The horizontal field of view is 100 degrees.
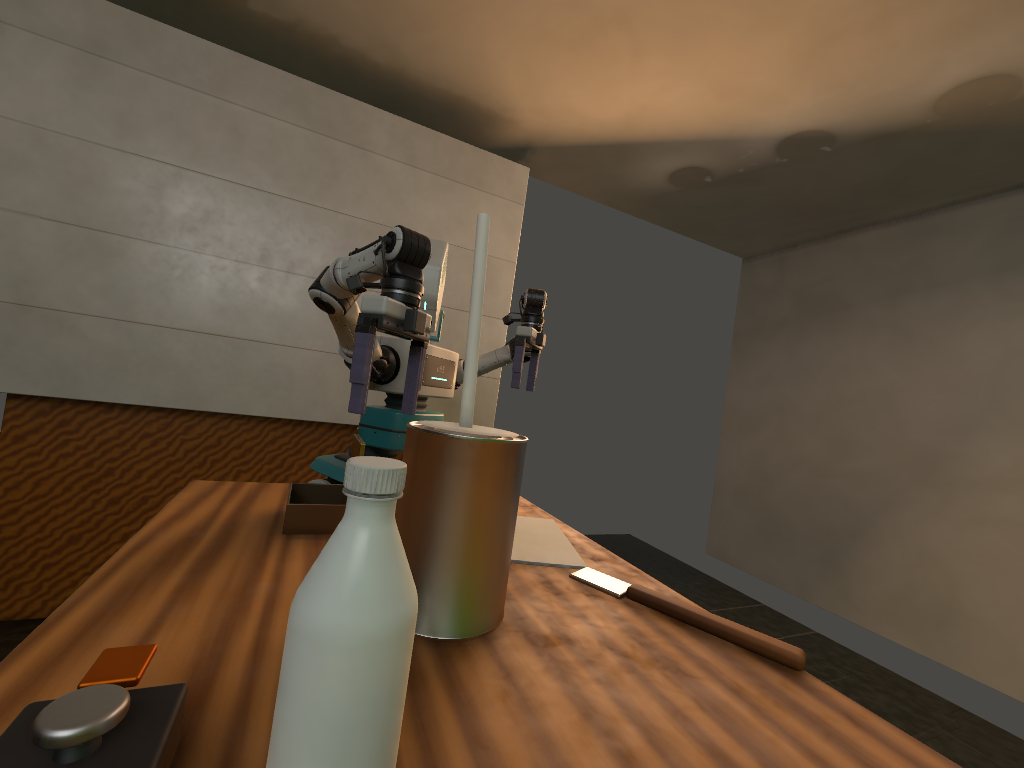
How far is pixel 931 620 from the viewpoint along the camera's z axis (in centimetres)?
219.6

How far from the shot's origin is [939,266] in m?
2.36

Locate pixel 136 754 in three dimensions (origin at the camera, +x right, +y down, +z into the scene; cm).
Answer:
(-19.1, 18.9, 22.0)

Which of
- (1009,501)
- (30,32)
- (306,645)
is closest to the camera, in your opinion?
(306,645)

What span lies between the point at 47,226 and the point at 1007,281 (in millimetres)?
4058

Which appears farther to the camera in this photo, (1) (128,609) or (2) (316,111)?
(2) (316,111)

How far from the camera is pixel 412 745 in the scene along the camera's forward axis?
29.5cm

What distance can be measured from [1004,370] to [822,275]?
3.598 feet

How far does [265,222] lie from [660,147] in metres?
1.89

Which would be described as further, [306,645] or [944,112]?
[944,112]

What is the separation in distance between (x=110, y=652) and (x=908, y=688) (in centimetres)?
280.9

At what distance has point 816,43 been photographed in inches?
58.98

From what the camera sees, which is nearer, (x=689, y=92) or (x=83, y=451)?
(x=83, y=451)

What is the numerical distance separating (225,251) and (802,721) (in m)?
2.06

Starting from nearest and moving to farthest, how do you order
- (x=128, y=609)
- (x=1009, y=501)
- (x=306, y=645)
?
1. (x=306, y=645)
2. (x=128, y=609)
3. (x=1009, y=501)

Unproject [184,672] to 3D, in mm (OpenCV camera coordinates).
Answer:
(-252, 222, 332)

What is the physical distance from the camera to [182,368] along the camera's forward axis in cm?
164.0

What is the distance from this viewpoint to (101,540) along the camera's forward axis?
1611mm

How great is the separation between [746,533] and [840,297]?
173.2 centimetres

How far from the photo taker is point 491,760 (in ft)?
0.96

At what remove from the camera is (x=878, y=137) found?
6.270 feet

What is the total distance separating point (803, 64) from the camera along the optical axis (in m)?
1.59

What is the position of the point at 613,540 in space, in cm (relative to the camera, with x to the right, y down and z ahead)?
(80.5, 124.2, 343.0)
